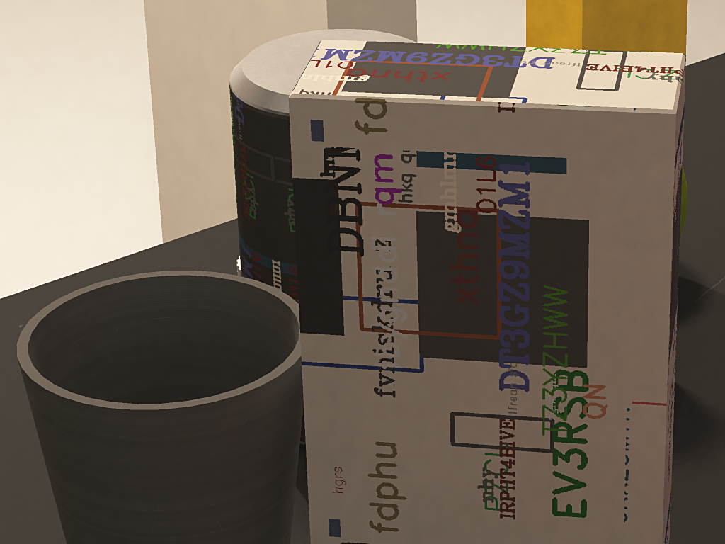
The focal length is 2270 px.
Q1. More than 2000 millimeters between the camera and the spot at pixel column 697, row 40? Yes or no?
A1. yes

Q2. camera to the spot at pixel column 284, row 141 distance pls
In millimetres, please.
A2. 677 millimeters

Q3. How far into the scene is the spot at pixel column 233, row 259, counting from the camera? In millimetres, please.
A3. 854 millimeters

Q4. The spot at pixel column 518, row 42 and the spot at pixel column 289, row 202: which one is nearer to the camera?
A4. the spot at pixel column 289, row 202

Q5. In three-dimensional space, how far apart are the spot at pixel column 233, row 259 and the spot at pixel column 284, row 141? In millimetres, please.
A5. 182 millimeters

